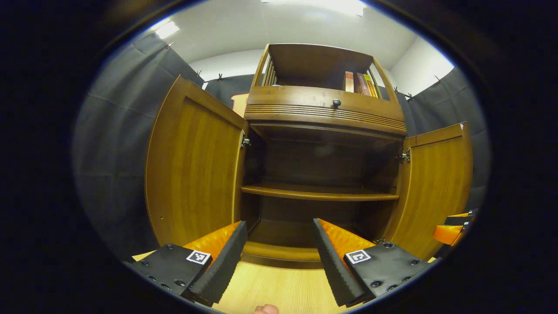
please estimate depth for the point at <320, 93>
367 mm
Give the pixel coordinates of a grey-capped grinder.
I can't spot any grey-capped grinder.
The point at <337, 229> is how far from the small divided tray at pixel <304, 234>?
This image doesn't seem to have a small divided tray in it.
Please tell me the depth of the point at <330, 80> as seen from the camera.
725 mm
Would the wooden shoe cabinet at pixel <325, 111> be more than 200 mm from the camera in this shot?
Yes
